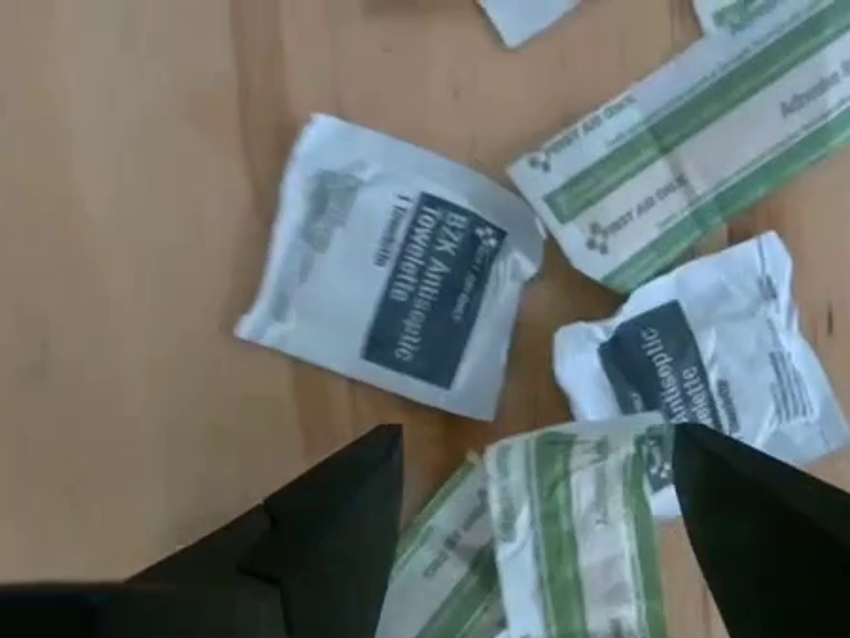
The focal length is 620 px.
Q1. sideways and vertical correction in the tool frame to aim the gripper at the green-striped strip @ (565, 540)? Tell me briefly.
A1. Go 0.2 inches to the right and 1.2 inches down.

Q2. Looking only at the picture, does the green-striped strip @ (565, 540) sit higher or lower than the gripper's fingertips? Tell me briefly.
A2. The green-striped strip @ (565, 540) is lower in the picture.

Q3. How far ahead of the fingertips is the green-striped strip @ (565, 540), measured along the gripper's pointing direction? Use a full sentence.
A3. The forward offset of the green-striped strip @ (565, 540) from the gripper's fingertips along the gripper's pointing direction is 0.5 inches.

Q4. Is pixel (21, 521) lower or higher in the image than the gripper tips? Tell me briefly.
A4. Pixel (21, 521) is lower in the image.

